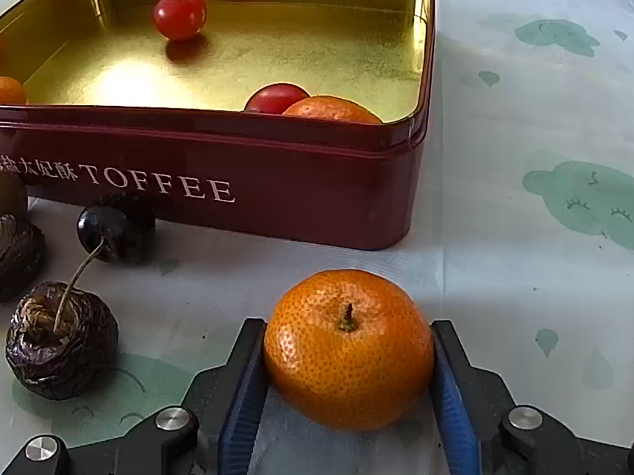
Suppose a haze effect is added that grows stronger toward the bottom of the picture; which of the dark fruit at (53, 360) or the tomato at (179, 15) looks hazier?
The dark fruit.
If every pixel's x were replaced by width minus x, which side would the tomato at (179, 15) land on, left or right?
Right.
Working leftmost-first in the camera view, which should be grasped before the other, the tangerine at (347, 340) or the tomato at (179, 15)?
The tomato.
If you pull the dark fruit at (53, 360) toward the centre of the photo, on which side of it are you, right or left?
Right.
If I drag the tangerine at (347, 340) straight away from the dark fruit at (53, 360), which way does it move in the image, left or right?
Right.
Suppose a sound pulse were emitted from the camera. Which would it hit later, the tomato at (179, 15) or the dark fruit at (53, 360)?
The tomato.
